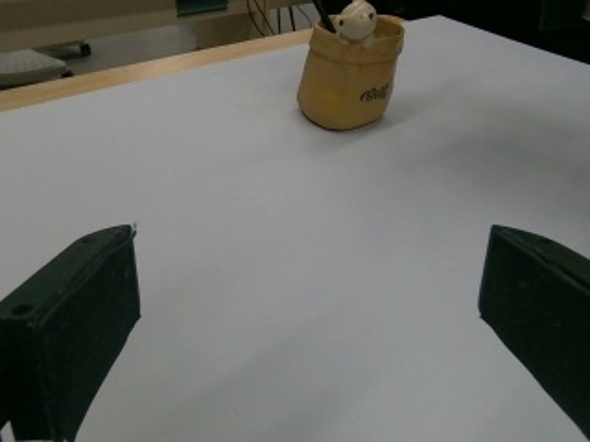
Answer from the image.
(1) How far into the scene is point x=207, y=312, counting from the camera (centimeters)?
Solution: 20.7 cm.
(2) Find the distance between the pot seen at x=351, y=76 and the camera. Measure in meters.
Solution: 0.322 m.
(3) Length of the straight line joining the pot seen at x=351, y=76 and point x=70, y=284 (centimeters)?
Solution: 29.9 cm.
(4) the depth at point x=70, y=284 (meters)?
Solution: 0.063 m.
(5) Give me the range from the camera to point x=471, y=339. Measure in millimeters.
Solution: 210 mm.
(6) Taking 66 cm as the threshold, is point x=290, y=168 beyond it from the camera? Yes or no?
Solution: No.
